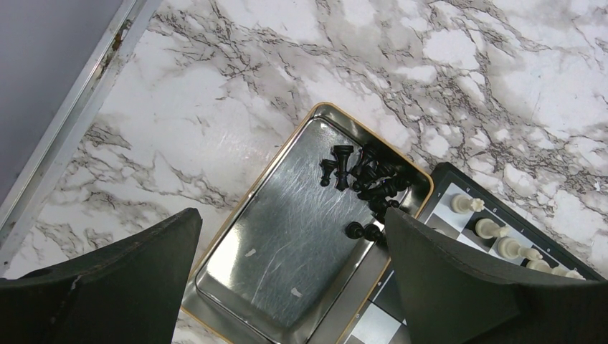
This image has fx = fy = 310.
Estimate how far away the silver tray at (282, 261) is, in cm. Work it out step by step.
Real size: about 11.9 cm
Opposite edges: (245, 196), (350, 277)
Size in pixels = sqrt((350 - 245)^2 + (277 - 196)^2) = 133 px
Distance from the camera = focal length * real size / size in pixels = 310 * 11.9 / 133 = 27.7 cm
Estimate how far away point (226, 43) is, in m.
0.285
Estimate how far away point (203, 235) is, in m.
0.274
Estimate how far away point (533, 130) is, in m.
0.306
